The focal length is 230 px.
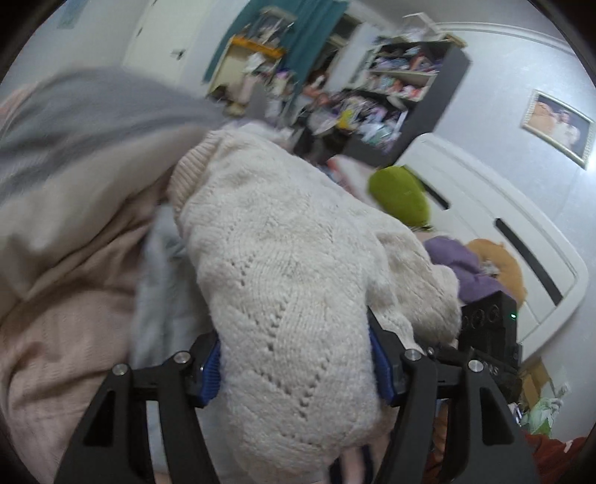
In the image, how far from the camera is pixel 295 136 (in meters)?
2.540

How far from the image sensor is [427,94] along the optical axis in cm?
117.2

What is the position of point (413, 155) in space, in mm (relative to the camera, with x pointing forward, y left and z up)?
(1379, -834, 686)

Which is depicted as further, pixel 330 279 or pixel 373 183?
pixel 373 183

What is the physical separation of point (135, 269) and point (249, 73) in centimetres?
258.0

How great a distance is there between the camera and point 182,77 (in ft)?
6.356

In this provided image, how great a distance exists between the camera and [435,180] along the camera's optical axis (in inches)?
46.53

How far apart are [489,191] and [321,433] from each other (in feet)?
4.344

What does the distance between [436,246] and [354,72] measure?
279.4 cm

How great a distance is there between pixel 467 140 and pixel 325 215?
65.84 inches

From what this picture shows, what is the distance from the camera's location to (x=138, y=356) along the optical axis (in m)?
0.171

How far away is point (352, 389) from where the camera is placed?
73 millimetres

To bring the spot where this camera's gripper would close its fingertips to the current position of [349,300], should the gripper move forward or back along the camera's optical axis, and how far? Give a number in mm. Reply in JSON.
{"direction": "back", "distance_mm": 36}

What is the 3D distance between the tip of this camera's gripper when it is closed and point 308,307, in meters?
0.045

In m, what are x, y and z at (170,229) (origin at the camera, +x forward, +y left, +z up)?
(0.270, 0.166, 0.029)

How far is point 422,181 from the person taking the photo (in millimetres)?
1273

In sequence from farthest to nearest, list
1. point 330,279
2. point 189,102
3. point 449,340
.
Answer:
point 189,102 → point 449,340 → point 330,279

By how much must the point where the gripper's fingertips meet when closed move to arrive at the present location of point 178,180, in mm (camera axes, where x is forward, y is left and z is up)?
(18, 87, 88)

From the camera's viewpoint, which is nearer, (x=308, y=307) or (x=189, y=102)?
(x=308, y=307)

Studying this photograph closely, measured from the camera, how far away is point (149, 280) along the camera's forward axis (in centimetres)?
21.6

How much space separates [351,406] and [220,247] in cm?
9.0

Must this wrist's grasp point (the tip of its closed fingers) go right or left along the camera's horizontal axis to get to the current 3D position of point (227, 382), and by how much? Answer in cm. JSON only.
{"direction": "left", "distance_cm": 2.7}

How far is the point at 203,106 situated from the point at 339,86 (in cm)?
277.4

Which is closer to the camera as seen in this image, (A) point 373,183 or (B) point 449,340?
(B) point 449,340

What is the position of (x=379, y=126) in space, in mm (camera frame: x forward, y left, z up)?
(1554, -668, 1000)

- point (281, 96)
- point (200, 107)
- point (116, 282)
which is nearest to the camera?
point (116, 282)

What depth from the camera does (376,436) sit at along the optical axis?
0.071m
